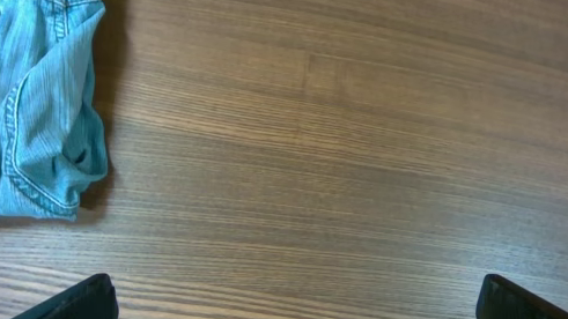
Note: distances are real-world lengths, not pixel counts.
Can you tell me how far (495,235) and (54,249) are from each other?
37.1 cm

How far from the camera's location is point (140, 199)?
299 mm

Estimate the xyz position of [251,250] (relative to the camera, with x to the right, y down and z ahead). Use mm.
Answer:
(-26, 73, 302)

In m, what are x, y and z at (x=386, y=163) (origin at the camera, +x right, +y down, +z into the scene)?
(0.095, 0.004, 0.343)

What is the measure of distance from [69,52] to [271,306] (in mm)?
238

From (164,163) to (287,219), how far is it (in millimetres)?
110

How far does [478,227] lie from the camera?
34.1 cm

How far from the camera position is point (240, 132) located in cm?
32.7

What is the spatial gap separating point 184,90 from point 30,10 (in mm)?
120

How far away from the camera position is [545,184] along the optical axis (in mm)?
366

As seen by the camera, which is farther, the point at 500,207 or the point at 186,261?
the point at 500,207

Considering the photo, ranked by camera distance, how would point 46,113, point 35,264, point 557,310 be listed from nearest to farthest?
point 557,310 → point 46,113 → point 35,264

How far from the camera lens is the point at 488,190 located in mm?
353

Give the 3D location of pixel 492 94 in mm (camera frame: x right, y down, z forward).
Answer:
(219, -69, 384)

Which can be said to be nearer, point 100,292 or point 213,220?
point 100,292

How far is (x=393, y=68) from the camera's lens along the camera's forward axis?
372 mm

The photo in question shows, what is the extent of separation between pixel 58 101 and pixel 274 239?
186 mm

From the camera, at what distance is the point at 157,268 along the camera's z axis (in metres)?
0.287

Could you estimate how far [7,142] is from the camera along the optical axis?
243 millimetres

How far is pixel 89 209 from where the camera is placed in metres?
0.290

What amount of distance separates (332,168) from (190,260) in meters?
0.141

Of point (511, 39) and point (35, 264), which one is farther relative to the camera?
point (511, 39)

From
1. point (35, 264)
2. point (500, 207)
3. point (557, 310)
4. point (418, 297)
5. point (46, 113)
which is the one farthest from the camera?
point (500, 207)
